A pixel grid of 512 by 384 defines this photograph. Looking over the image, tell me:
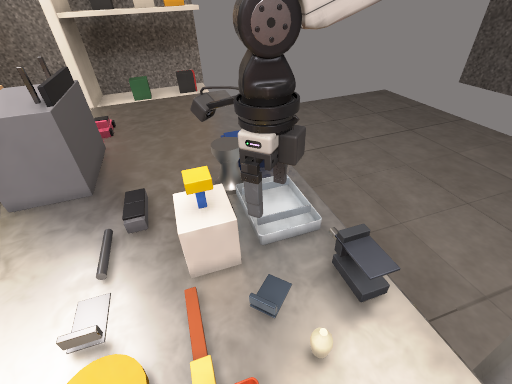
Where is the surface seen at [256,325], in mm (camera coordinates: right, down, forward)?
(1, 235, 470)

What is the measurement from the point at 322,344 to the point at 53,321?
481mm

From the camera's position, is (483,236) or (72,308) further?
(483,236)

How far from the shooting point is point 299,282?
21.12 inches

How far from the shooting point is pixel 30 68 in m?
1.992

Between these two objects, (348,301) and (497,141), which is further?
(497,141)

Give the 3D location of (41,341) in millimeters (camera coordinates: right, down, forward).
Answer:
(-372, 259, 463)

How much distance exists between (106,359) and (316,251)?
43.1 centimetres

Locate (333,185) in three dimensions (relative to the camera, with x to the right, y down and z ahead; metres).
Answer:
(0.648, -0.054, 2.238)

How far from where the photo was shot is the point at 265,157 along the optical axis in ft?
0.927

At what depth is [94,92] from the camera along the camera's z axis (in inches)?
74.48

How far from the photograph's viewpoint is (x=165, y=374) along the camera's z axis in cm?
41.5

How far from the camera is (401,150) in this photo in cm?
267.1

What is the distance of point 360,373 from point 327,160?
2307 millimetres

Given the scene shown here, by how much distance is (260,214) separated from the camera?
12.70 inches

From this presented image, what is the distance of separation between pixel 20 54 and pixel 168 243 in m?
2.267

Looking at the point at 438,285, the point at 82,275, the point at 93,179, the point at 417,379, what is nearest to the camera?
the point at 417,379

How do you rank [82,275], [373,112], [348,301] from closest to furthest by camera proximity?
[348,301], [82,275], [373,112]

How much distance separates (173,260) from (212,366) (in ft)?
0.818

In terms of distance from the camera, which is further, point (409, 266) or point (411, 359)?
point (409, 266)

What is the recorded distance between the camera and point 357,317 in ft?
1.555

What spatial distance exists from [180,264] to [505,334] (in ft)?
5.081

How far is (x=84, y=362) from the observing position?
433 millimetres
